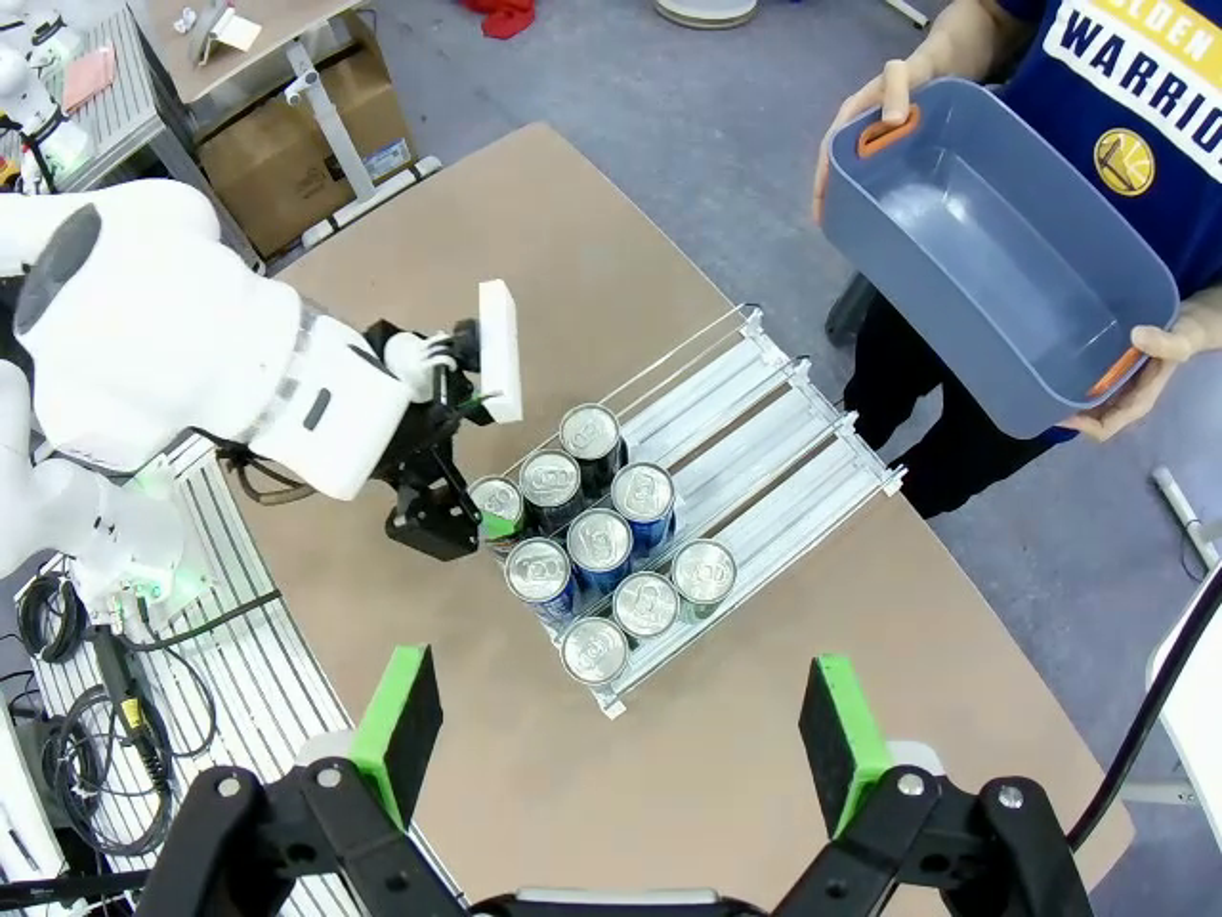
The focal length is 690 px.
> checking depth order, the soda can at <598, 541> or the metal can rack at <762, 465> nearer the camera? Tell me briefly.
The soda can sits closer.
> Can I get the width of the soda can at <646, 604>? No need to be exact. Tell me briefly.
About 5 cm, judging by the image.
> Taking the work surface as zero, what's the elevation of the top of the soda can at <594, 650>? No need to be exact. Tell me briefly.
Its top is 14 cm up.
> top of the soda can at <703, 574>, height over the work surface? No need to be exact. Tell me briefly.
Its top is 14 cm up.
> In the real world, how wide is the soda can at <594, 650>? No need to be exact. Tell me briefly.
Somewhere near 5 cm.
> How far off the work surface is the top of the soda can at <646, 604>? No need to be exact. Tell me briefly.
It reaches 14 cm.
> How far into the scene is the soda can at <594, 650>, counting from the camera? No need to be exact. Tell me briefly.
It's 50 cm away.
